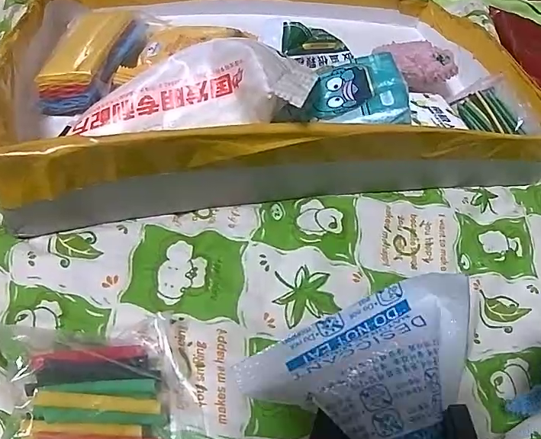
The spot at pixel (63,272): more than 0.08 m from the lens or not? yes
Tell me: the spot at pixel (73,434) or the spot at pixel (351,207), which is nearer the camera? the spot at pixel (73,434)
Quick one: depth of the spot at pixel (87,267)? 0.170 m
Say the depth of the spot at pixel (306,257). 0.188 m
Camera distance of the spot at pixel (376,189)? 0.219 m
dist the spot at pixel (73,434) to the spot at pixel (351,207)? 0.147 m
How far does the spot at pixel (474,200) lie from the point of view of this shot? 0.229 m
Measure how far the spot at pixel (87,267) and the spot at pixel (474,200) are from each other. 0.188 m
